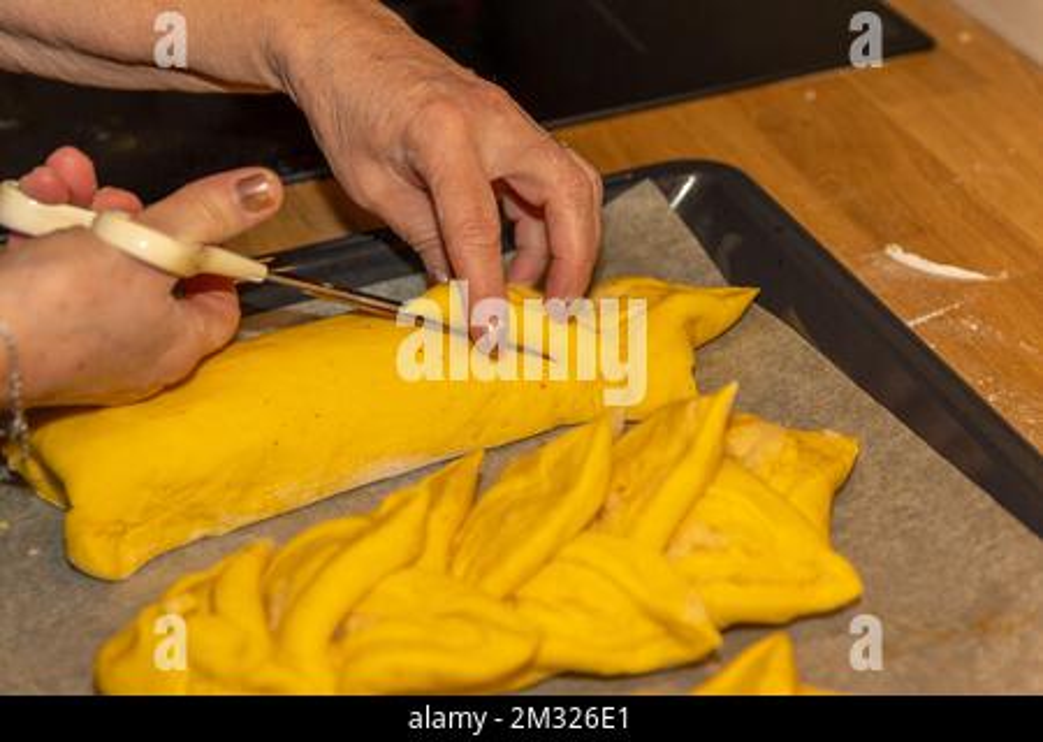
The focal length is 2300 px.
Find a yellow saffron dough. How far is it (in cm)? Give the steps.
Position in the image: (501, 576)
Opposite edges: (98, 659), (814, 527)
Apparent span = sqrt((814 - 98)^2 + (659 - 527)^2) = 728 px
Real span ≈ 28.0 cm
Distance = focal length * real span / apparent span = 2300 * 28.0 / 728 = 88.5 cm
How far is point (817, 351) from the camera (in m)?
1.039
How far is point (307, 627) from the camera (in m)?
0.859
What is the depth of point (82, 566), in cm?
93.4
